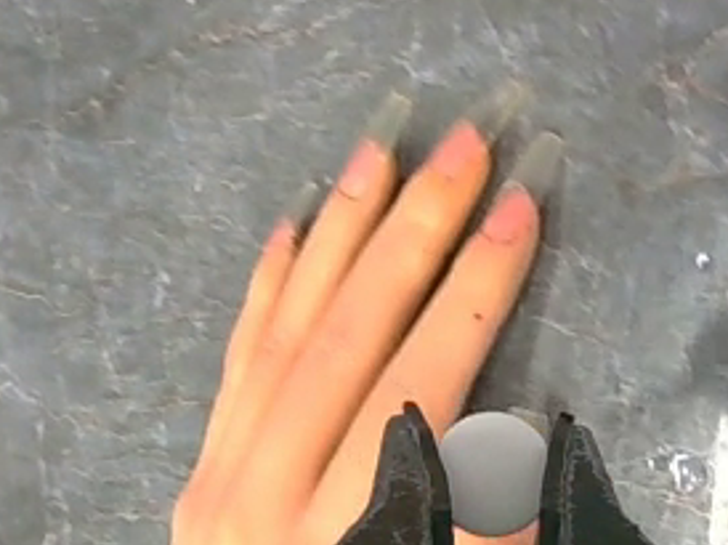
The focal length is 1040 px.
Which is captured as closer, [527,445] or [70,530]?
[527,445]

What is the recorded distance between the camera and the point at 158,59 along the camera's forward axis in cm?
27.5

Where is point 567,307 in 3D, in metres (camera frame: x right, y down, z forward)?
(0.039, 0.007, 0.196)

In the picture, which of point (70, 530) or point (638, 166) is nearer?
point (638, 166)

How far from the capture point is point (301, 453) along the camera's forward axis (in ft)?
0.698

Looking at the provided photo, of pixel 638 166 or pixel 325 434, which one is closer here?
pixel 638 166

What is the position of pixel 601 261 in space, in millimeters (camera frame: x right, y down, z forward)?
(45, -2, 190)

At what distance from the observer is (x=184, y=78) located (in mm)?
269

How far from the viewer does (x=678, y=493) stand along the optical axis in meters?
0.183

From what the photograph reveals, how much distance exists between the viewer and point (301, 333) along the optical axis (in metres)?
0.222

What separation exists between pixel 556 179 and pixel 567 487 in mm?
93

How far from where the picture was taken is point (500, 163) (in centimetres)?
20.4

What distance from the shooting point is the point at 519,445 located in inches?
5.16

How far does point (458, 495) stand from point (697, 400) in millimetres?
78

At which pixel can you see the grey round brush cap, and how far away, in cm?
(495, 477), 12.3 cm

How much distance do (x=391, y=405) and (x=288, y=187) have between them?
0.225 ft

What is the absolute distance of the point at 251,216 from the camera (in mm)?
257

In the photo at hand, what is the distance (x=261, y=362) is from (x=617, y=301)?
81 mm
